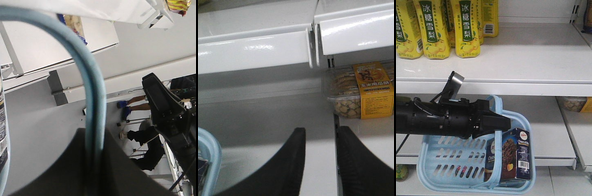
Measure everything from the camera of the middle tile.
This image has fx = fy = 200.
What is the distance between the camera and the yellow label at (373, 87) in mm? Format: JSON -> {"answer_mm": 455}
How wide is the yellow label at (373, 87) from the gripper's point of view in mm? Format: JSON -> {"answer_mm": 74}
